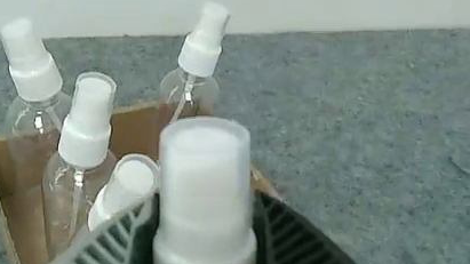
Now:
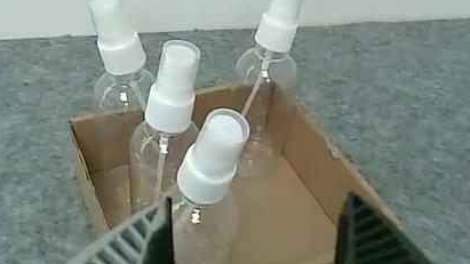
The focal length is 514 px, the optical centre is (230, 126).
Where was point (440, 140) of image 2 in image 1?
[361, 154]
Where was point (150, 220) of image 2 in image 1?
on the gripper
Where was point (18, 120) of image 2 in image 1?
out of view
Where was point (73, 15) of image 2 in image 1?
out of view
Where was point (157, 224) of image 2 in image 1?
on the gripper
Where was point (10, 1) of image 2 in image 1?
out of view
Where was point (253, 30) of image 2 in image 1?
[184, 36]
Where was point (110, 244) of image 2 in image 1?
on the gripper
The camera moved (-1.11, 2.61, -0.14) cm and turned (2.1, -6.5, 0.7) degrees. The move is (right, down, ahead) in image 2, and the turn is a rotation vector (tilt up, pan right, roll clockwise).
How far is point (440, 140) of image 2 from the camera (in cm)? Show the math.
Match in image 1: (361, 154)
Lens distortion: small
Without the rotation = (361, 154) rotated by (-2.1, 6.5, -0.7) degrees = (426, 172)
Shift in y = 172 - 140 = 32 px
Pixels from centre = 172 - 126 = 46 px
Depth = (focal length · move down - pixels from centre · move ahead) / shift = (514 · 2.61 - 46 · (-0.14)) / 32 = (1341.54 - (-6.44)) / 32 = 1347.98 / 32 = 42.1 cm
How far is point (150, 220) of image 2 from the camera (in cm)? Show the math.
Match in image 1: it moves with the camera, so can't triangulate
Depth by eye ≈ 11.7 cm
